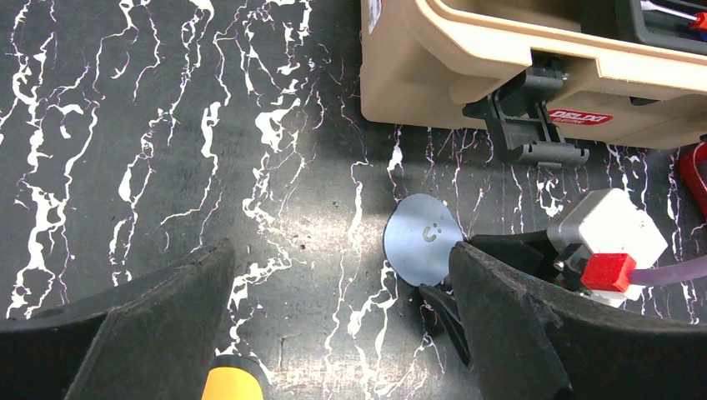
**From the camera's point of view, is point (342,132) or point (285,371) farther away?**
point (342,132)

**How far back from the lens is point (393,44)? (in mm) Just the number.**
261

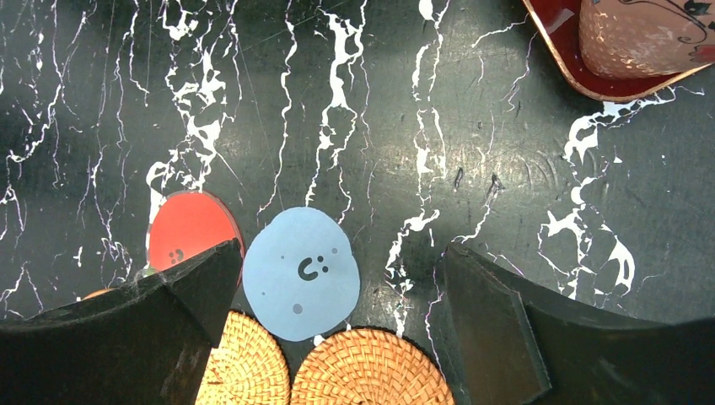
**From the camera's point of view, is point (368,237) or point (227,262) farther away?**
point (368,237)

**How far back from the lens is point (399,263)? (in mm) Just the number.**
232

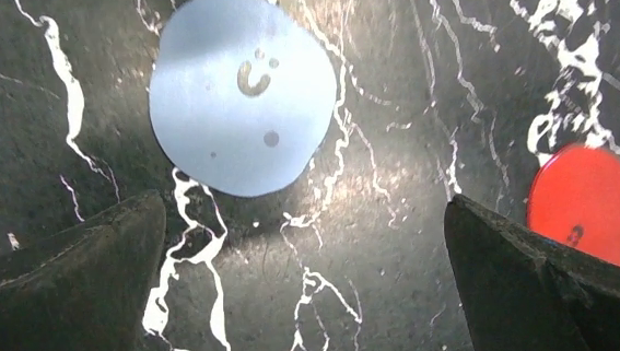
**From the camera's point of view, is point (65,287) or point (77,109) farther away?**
point (77,109)

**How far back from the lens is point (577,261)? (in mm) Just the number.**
92

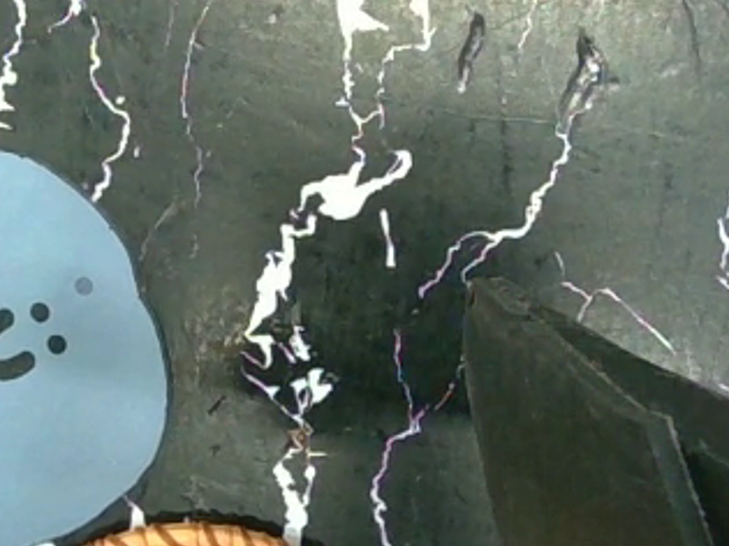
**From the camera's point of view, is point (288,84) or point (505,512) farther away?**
point (288,84)

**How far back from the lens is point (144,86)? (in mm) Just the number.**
197

